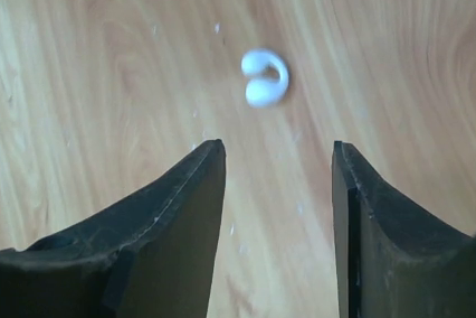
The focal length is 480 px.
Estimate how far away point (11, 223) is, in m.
0.307
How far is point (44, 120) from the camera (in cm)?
29.9
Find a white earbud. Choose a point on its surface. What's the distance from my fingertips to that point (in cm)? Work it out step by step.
Where the fingertips would meet: at (272, 155), depth ~ 14.9 cm
White earbud: at (265, 89), depth ~ 23.6 cm
Forward = object depth - fingertip depth = 23.6 - 14.9 = 8.7 cm
Right of the fingertips ~ -0.7 cm
Down from the fingertips ~ -2.2 cm
Straight-line distance = sqrt(forward**2 + right**2 + down**2) = sqrt(8.7**2 + (-0.7)**2 + (-2.2)**2) = 9.0 cm
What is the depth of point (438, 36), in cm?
21.8
